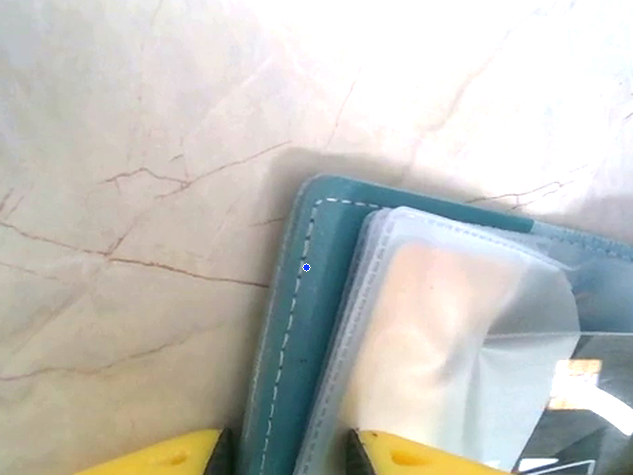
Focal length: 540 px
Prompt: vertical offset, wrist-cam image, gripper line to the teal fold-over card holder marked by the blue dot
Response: 1.4 in up.

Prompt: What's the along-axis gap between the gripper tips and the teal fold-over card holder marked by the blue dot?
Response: 0.2 in.

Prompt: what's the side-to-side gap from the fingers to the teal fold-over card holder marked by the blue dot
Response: I'd say 0.1 in to the right.

